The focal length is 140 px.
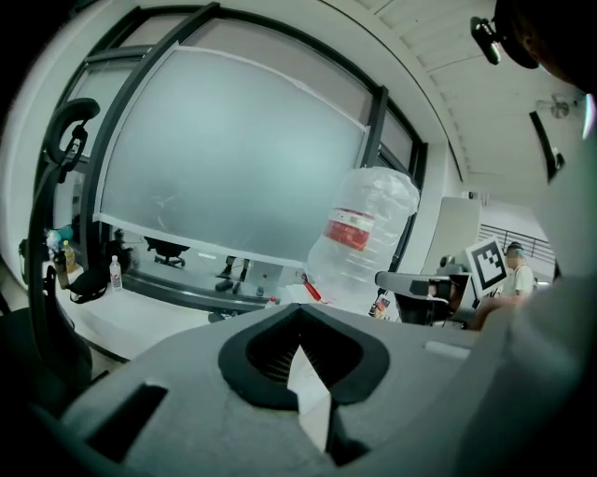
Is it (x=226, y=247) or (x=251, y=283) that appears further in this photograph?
(x=251, y=283)

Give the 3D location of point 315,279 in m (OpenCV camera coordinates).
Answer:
(0.059, 0.146, 0.465)

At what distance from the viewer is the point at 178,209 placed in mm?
637

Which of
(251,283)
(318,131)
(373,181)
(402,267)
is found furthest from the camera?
(402,267)

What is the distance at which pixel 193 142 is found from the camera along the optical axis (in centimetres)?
57.7

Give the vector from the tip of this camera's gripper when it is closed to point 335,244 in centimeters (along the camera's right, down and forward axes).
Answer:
(10.0, -2.9, 29.4)

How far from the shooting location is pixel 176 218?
644 mm

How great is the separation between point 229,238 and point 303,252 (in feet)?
1.672

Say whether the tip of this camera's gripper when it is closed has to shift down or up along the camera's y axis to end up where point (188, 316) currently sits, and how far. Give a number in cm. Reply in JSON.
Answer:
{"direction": "down", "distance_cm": 42.0}

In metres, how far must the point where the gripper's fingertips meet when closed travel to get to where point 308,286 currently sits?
0.402

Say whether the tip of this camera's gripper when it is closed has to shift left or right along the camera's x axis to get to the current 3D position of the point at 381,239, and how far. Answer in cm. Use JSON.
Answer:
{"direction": "right", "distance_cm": 22.5}

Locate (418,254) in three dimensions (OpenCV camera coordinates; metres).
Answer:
(1.284, 0.199, 1.228)

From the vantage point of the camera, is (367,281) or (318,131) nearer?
(367,281)

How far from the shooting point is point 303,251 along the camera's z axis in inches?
39.68

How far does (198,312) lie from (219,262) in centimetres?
139.8

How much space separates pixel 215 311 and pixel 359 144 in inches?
62.65

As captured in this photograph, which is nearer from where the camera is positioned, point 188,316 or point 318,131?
point 188,316

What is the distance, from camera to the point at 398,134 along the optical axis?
1.127 m

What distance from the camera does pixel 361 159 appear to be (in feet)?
3.098

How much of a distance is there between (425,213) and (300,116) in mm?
1551

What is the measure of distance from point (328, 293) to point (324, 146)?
3.044 ft

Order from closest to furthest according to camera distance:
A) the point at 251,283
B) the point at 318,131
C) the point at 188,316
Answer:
the point at 188,316 → the point at 318,131 → the point at 251,283

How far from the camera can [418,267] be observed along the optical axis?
1201 mm

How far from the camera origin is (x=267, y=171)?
781 millimetres

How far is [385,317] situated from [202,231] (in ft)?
5.769

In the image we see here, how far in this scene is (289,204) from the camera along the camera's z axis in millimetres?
884

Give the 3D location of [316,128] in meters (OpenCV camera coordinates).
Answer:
(0.124, -0.742, 0.813)
